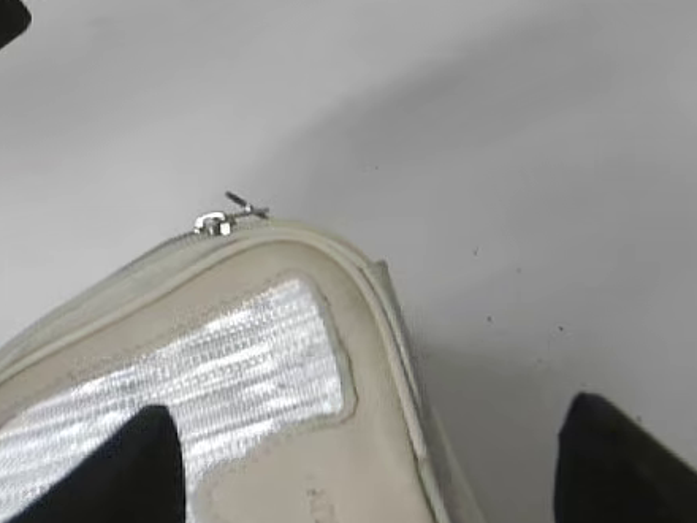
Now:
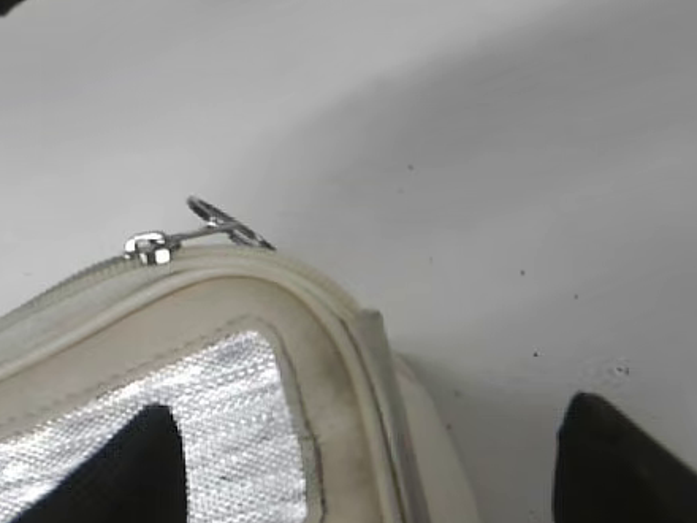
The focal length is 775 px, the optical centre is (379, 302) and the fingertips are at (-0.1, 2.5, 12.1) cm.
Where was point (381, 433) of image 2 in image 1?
[394, 341]
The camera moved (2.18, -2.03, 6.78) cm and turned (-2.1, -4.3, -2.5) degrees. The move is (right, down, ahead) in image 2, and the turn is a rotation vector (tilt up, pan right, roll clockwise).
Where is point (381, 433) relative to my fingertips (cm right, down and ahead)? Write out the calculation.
In image 1: (394, 341)
Lens distortion: small
With the camera's turn undone = (394, 341) rotated by (2.1, 4.3, 2.5) degrees = (451, 315)
Disparity in y = 315 - 433 = -118 px
Pixels from centre = 315 - 302 = 13 px
Depth = (focal length * move down - pixels from centre * move ahead) / disparity = (775 * (-2.03) - 13 * 6.78) / (-118) = (-1573.25 - 88.14) / (-118) = -1661.39 / (-118) = 14.1 cm
Right of the camera = (x - centre x) * depth / focal length = (381 - 379) * 14.1 / 775 = 0.0 cm
Down from the camera = (y - centre y) * depth / focal length = (433 - 302) * 14.1 / 775 = 2.4 cm
Offset = (right, down, depth) - fingertips = (0.0, 2.4, 14.1) - (-0.1, 2.5, 12.1) = (0.1, -0.1, 2.0) cm
If I closed now, would that point be between the fingertips? no
